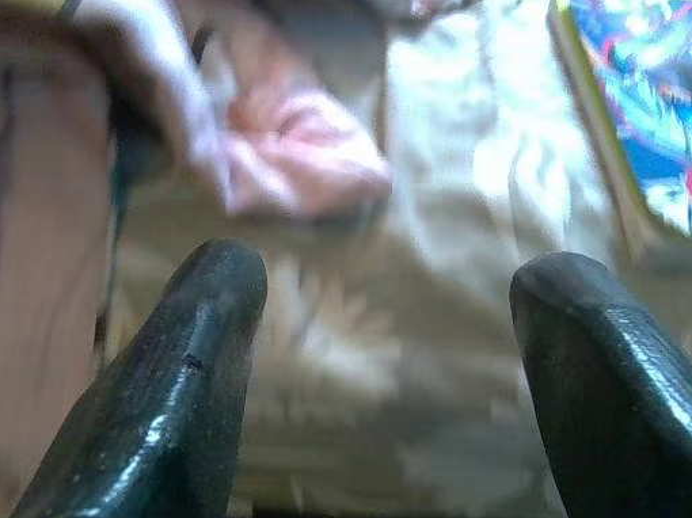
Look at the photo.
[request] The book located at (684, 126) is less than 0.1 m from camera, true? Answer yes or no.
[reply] No
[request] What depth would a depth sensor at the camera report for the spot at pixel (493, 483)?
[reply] The camera is 0.306 m from the spot at pixel (493, 483).
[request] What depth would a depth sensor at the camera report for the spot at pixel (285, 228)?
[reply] About 0.244 m.
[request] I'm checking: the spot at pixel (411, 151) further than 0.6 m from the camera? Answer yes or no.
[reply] No
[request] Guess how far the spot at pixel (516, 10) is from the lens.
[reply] The camera is 0.350 m from the spot at pixel (516, 10).
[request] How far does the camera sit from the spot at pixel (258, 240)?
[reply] About 0.243 m.
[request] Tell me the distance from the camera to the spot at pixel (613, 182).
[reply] 0.261 m, roughly.
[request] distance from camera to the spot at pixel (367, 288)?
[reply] Maybe 0.243 m.
